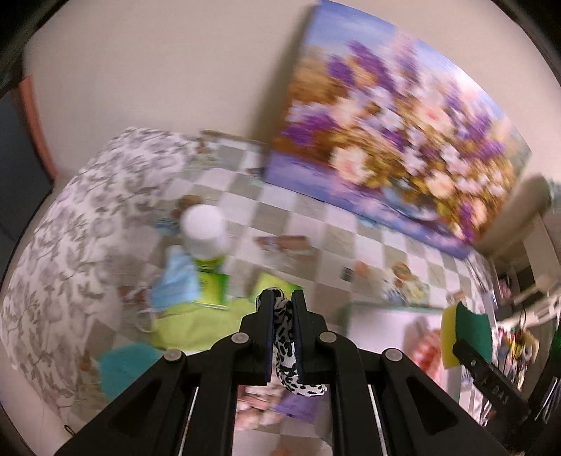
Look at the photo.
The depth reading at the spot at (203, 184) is 40.1 cm.
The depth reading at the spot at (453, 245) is 42.9 cm.
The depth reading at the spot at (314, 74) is 28.1 cm.
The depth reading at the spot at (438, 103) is 25.3 cm.
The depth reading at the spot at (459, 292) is 39.2 cm.
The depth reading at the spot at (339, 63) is 25.9 cm.
